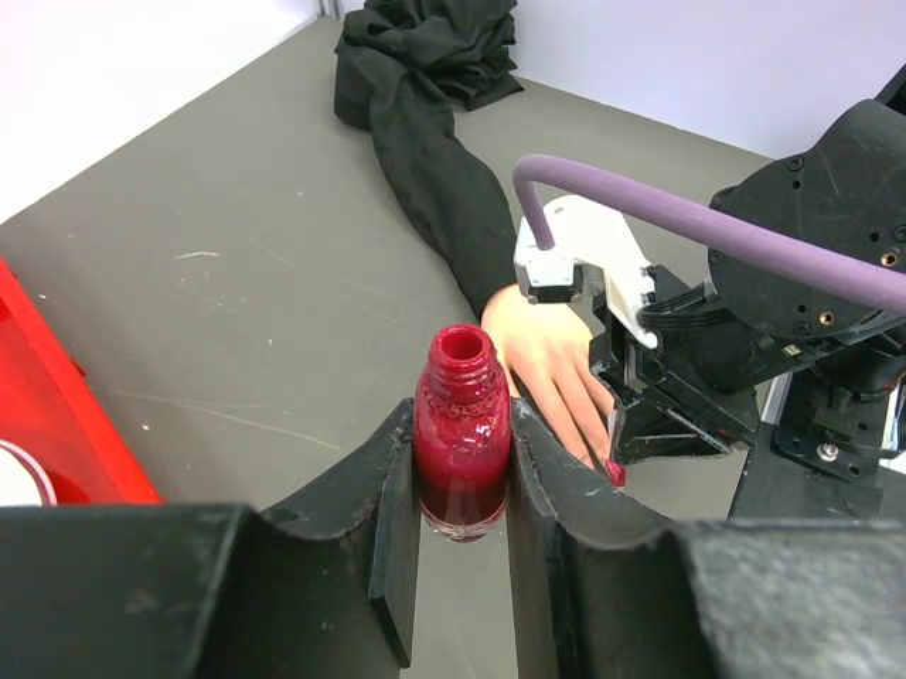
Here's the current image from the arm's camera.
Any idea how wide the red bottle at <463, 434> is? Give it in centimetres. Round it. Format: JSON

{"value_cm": 2}

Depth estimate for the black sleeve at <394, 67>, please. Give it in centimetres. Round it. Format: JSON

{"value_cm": 58}

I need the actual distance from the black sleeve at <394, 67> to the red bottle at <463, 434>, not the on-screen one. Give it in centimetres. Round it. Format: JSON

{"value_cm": 58}

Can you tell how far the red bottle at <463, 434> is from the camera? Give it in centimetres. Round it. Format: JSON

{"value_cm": 10}

